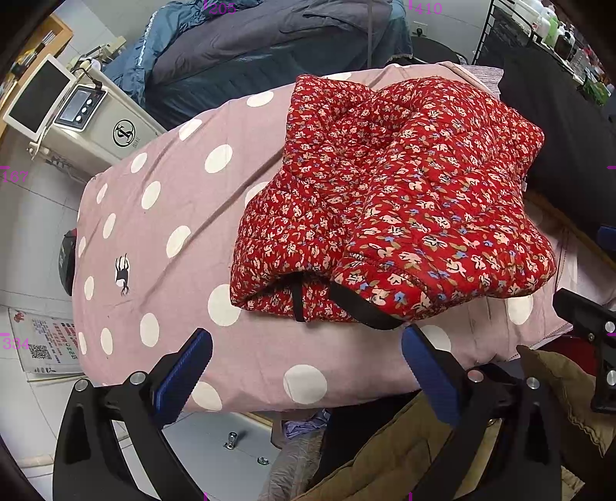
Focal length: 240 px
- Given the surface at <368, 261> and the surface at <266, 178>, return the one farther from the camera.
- the surface at <266, 178>
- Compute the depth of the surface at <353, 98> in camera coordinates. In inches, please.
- about 12.5 inches
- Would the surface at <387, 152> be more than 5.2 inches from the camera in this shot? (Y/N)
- Y
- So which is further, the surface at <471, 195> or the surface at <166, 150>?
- the surface at <166, 150>
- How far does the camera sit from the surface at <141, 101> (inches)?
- about 31.4 inches
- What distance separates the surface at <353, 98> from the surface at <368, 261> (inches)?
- about 12.3 inches
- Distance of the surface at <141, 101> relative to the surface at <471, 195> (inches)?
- about 55.5 inches
